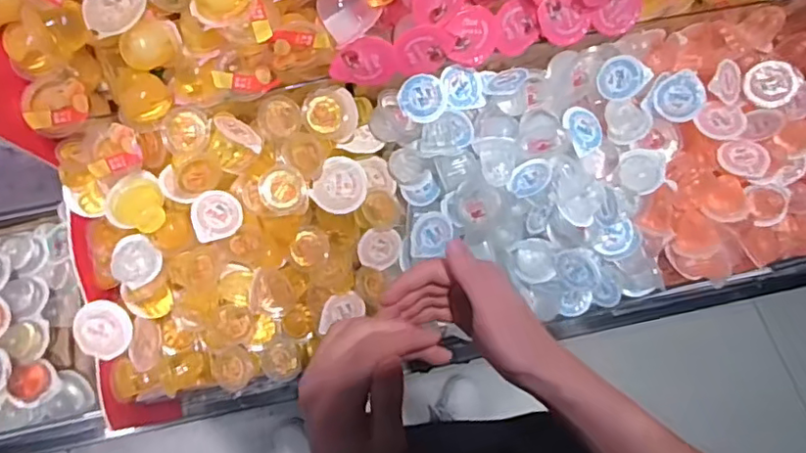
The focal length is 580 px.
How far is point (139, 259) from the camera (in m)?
0.552
